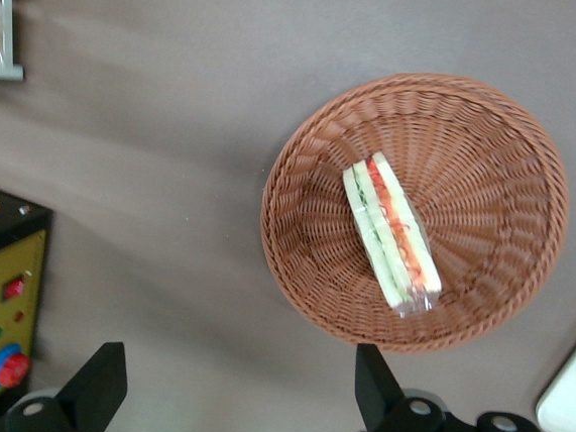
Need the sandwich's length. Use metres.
0.156 m.
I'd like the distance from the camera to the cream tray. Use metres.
0.484 m.
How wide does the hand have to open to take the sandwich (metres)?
0.052 m.
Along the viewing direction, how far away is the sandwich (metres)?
0.359 m.
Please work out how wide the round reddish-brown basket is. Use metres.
0.291 m.
